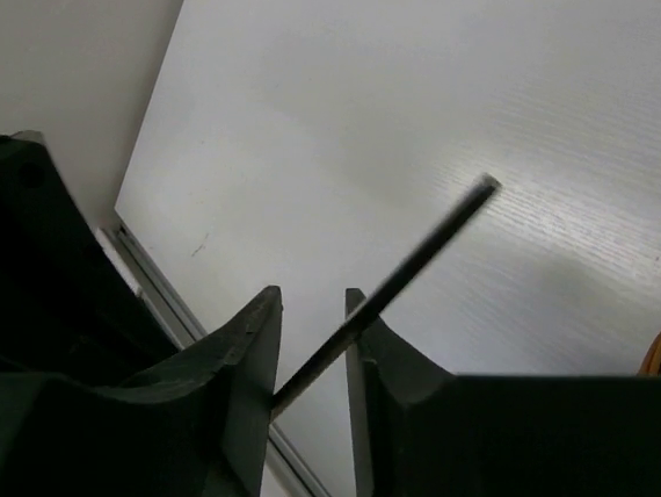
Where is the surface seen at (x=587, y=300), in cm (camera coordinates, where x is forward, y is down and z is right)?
(25.4, 2.9, 14.4)

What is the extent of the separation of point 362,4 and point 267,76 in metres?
0.13

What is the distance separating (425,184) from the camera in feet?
1.10

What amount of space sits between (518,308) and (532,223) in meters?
0.05

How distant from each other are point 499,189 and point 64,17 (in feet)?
1.98

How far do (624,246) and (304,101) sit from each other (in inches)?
11.81

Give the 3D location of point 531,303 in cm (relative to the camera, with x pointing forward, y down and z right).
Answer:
(27.4, 3.3, 12.1)

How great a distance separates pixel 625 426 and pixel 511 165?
28.5 centimetres

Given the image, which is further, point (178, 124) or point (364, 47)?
point (178, 124)

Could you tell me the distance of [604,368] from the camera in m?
0.24

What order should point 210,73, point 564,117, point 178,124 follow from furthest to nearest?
point 178,124 > point 210,73 > point 564,117

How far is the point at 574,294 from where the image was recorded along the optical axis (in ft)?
0.85

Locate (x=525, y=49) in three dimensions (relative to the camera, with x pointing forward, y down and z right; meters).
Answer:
(0.292, -0.130, 0.128)

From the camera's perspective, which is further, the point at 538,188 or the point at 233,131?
the point at 233,131

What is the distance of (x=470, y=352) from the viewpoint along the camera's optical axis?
0.977 ft

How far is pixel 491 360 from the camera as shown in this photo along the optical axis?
0.943 feet

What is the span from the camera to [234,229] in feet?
1.61

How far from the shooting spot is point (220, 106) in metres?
0.54

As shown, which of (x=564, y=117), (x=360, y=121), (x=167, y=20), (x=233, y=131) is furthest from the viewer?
(x=167, y=20)

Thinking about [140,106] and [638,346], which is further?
[140,106]

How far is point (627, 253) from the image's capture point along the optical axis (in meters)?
0.24

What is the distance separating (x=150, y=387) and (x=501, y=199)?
0.27 m

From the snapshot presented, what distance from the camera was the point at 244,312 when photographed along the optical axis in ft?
0.38
